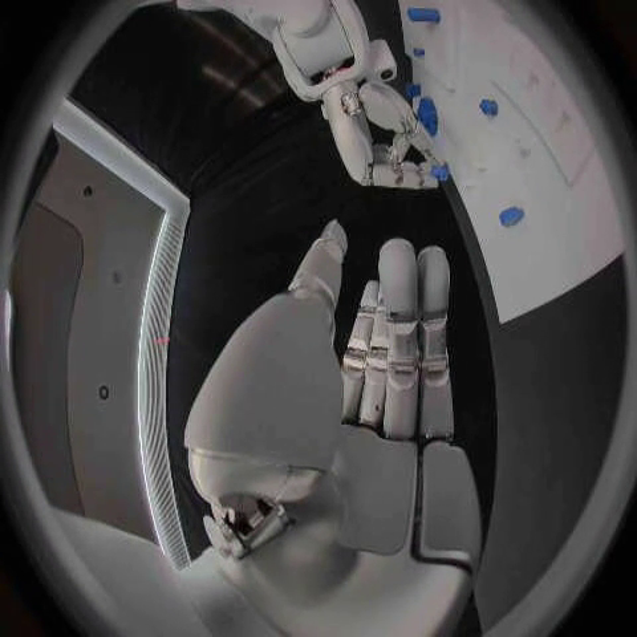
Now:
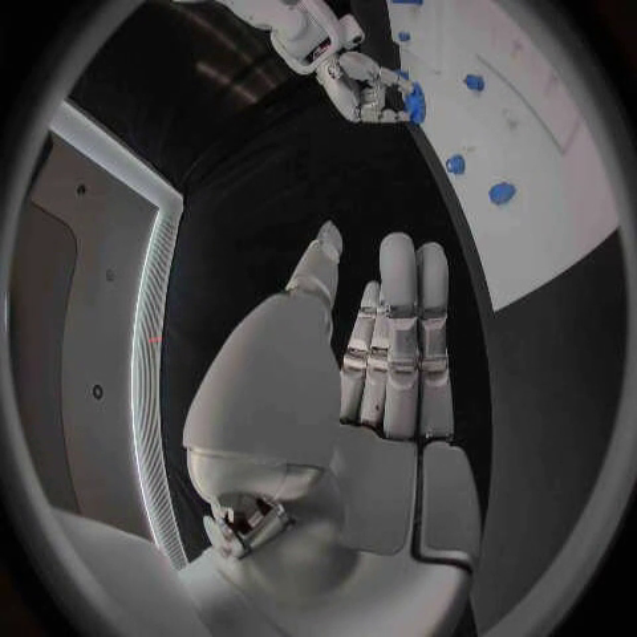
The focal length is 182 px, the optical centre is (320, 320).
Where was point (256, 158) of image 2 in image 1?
[264, 163]
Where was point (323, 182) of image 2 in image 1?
[331, 189]
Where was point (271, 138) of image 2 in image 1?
[278, 143]
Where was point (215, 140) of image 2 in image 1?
[222, 143]
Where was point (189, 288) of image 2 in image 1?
[195, 291]
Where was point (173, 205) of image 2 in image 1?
[179, 207]
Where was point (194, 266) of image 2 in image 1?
[201, 268]
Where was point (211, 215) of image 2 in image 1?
[218, 219]
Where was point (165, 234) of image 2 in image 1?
[171, 237]
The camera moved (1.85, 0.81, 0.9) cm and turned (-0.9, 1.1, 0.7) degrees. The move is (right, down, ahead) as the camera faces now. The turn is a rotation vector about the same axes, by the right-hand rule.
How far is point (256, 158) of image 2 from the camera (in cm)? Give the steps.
In image 1: (264, 163)
Lens distortion: too large to triangulate
Estimated depth ~ 104.4 cm
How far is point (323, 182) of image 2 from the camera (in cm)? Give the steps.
In image 1: (331, 189)
Lens distortion: too large to triangulate
Estimated depth ~ 79.6 cm
